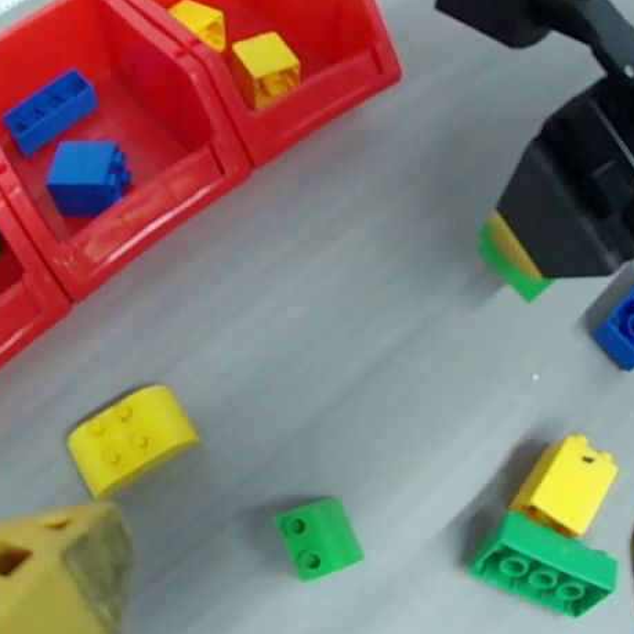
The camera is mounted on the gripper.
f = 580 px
From the camera's viewpoint, would 'go right of the yellow lego at (141, 431)' be a good hint for finding the green lego at (547, 568)?
Answer:
Yes.
A robot must reject the incorrect claim about distance to the camera. Which does it reject: the green lego at (547, 568) is nearer or the blue brick at (64, 102) is nearer?
Answer:
The blue brick is nearer.
In a depth map where nearer surfaces are rendered brighter, which of the blue brick at (64, 102) or the green lego at (547, 568) would appear brighter?
Answer:
The green lego.
From the camera's perspective, should a hand pushing the yellow lego at (141, 431) sideways away from the gripper start on its left or right side?
Answer:
Right.
Without any mirroring error, which side of the gripper does the green lego at (547, 568) show up on in the camera image, left or right?
Answer:
Right.
